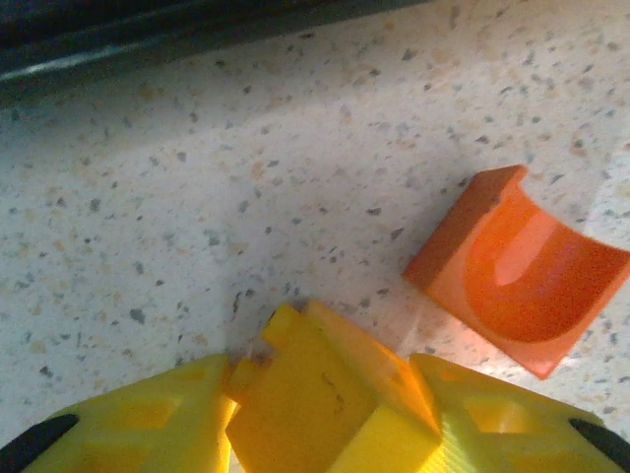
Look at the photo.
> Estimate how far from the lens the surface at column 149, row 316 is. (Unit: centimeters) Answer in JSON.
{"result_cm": 9.4}
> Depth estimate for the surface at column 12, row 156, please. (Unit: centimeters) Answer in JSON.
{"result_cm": 9.1}
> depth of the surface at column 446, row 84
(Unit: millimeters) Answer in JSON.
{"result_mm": 90}
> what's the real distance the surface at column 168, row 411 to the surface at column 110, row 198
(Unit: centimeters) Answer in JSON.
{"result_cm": 5.2}
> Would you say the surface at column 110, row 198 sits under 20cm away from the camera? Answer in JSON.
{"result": true}
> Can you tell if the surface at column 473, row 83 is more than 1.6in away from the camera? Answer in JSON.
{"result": true}
